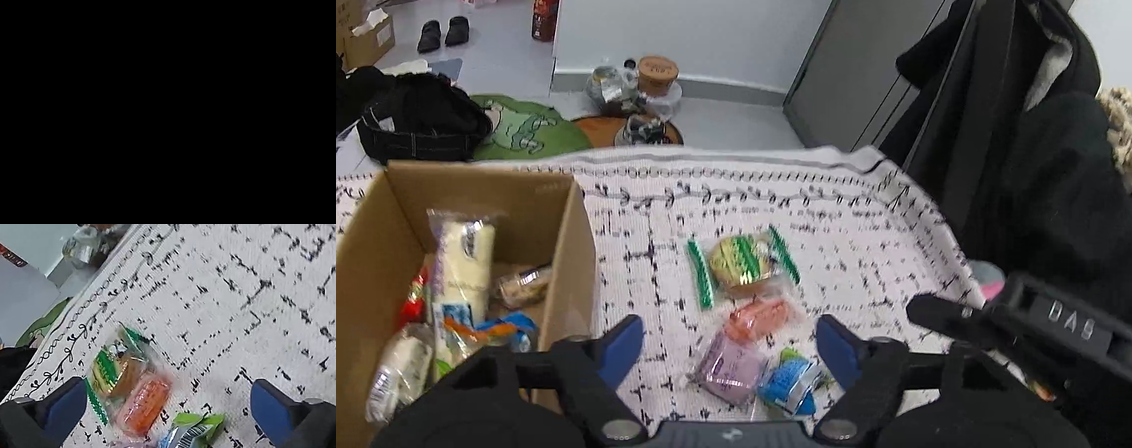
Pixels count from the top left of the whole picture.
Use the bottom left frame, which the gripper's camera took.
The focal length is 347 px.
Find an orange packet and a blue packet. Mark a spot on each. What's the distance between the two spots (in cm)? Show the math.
Orange packet: pixel (146, 404), depth: about 26.7 cm
Blue packet: pixel (190, 442), depth: about 21.7 cm
Difference in the image plane: about 3.4 cm
Depth difference = 26.7 - 21.7 = 5.0 cm
Distance = sqrt(difference in the image plane^2 + depth difference^2) = sqrt(3.4^2 + 5.0^2) = 6.0 cm
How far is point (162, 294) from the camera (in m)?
0.319
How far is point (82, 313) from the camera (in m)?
0.383
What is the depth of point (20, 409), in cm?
8.6
